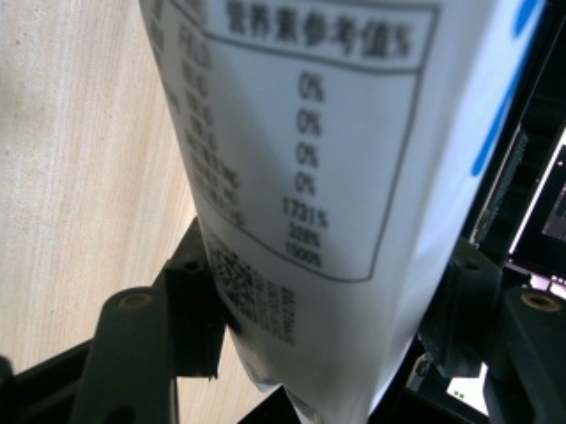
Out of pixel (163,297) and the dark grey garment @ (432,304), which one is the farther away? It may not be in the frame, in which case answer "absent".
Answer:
absent
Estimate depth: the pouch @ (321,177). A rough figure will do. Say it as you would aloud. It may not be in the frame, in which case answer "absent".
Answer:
Five centimetres.
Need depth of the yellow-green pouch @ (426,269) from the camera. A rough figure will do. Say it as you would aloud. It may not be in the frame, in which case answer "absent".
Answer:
absent
